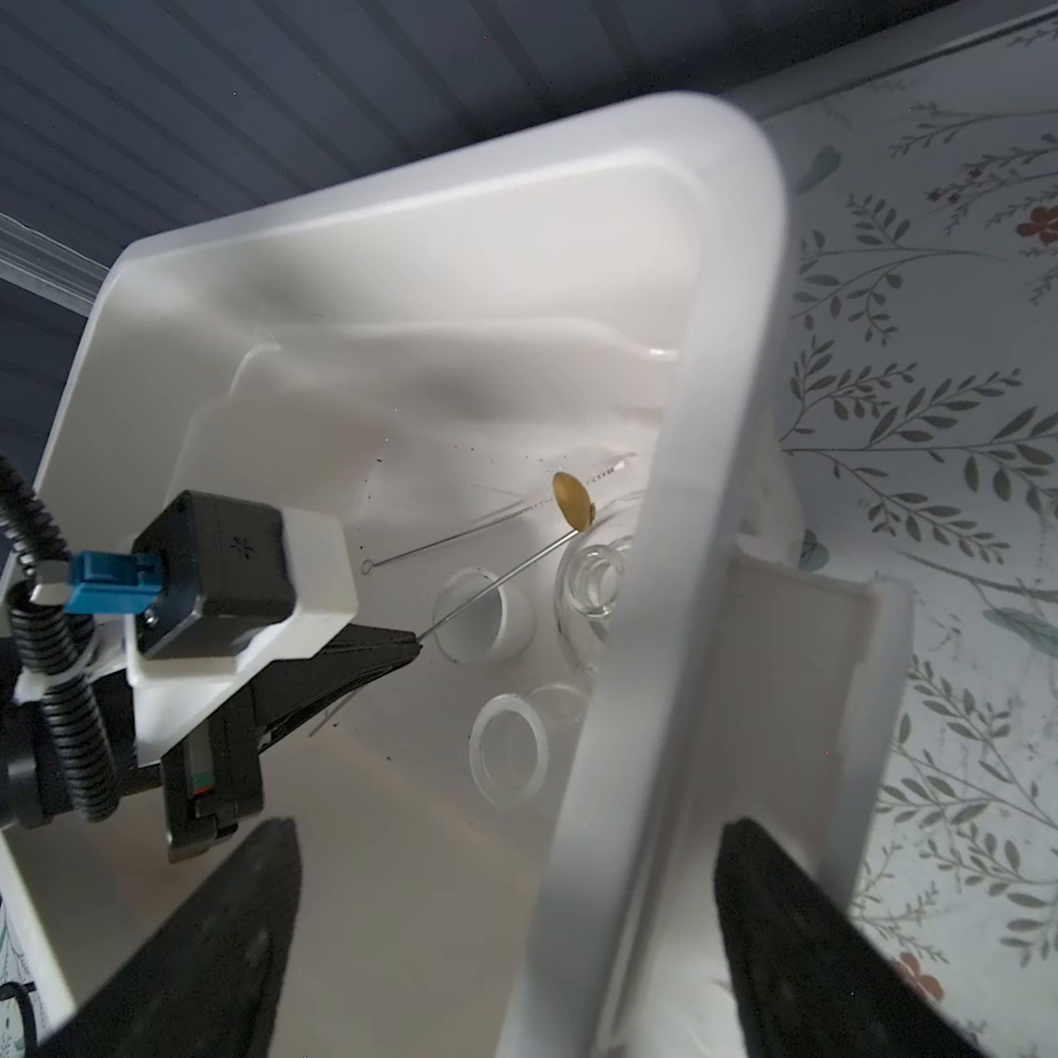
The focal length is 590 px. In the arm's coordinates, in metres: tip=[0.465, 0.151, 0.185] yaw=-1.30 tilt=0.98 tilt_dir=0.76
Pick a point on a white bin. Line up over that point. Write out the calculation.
White bin: pixel (473, 262)
Where the gripper would land: (761, 789)
Offset right in the image ≈ -0.021 m
Offset up in the image ≈ 0.133 m
Image right, in the arm's axes = (cos(yaw), sin(yaw)) = (cos(-1.30), sin(-1.30)) = (0.267, -0.964)
Image up, in the arm's axes = (-sin(yaw), cos(yaw)) = (0.964, 0.267)
Move = offset right · image right + offset up · image up = -0.021 · (0.267, -0.964) + 0.133 · (0.964, 0.267) = (0.123, 0.056) m
Goal = tip + move = (0.465, 0.151) + (0.123, 0.056) = (0.588, 0.207) m
Length of the move = √(0.123² + 0.056²) = 0.135 m
Lined up before moving (within 0.02 m)? 0.135 ≥ 0.02, so no
